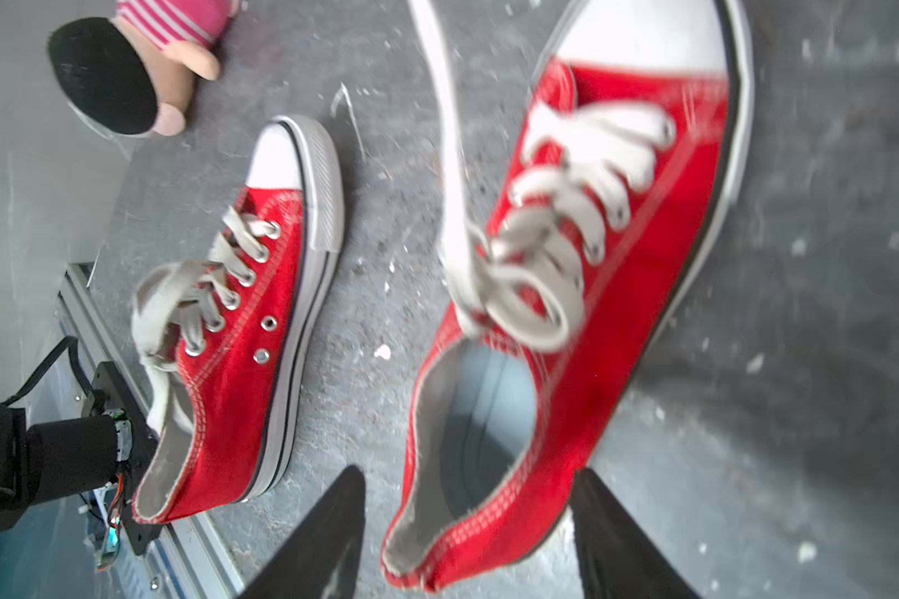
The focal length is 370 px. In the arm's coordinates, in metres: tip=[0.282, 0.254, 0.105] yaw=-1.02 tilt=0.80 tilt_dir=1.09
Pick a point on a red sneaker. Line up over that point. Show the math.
Red sneaker: pixel (224, 311)
Where the gripper would land: (567, 423)
Offset right in the image ~ -0.188 m
Offset up in the image ~ 0.052 m
Image right, in the arm's axes = (cos(yaw), sin(yaw)) = (cos(-1.02), sin(-1.02)) = (0.523, -0.852)
Image up, in the arm's axes = (-sin(yaw), cos(yaw)) = (0.852, 0.523)
Move = offset right * image right + offset up * image up = -0.188 * (0.523, -0.852) + 0.052 * (0.852, 0.523) = (-0.054, 0.187) m
Target = tip + move = (0.282, 0.254) + (-0.054, 0.187) = (0.228, 0.441) m
Distance to move = sqrt((-0.054)**2 + 0.187**2) = 0.195 m
Lined up to begin with (within 0.02 m)? 0.195 >= 0.02, so no
